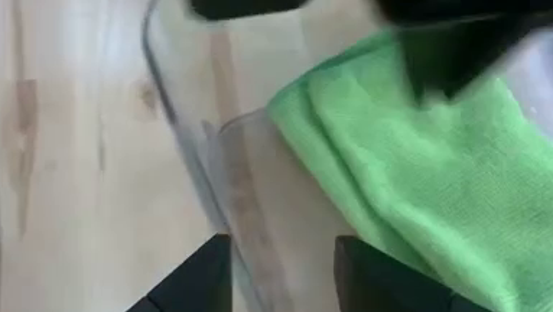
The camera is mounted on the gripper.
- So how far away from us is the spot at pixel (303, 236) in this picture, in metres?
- Approximately 0.241 metres
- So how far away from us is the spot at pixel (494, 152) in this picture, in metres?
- Approximately 0.231 metres
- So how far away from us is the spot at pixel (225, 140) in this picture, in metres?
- Approximately 0.256 metres
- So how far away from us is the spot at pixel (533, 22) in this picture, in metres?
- Approximately 0.151 metres
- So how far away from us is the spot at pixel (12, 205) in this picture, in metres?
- Approximately 0.233 metres
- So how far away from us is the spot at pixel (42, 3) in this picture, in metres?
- Approximately 0.277 metres
